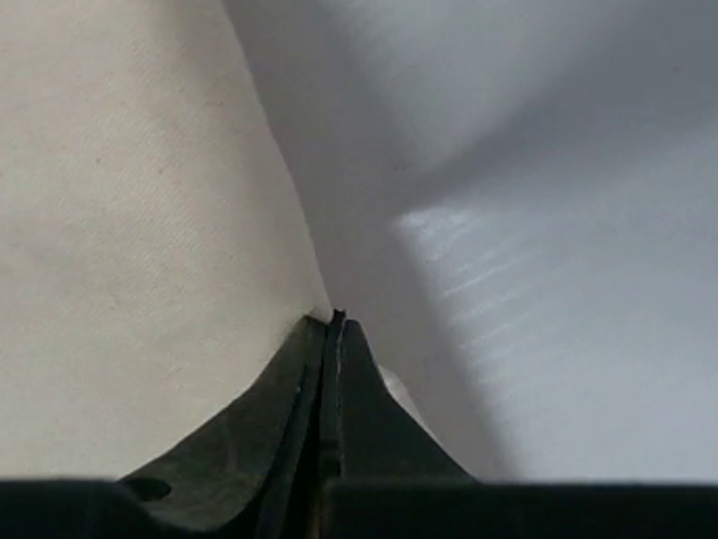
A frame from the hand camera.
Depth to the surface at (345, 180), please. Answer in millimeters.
around 162mm
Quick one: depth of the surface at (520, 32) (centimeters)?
around 14.0cm
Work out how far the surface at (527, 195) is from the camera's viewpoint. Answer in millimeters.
around 158mm
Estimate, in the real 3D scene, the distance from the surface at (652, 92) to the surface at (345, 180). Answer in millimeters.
around 59mm
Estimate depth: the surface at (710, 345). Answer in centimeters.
around 17.0cm
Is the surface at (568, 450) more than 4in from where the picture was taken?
yep
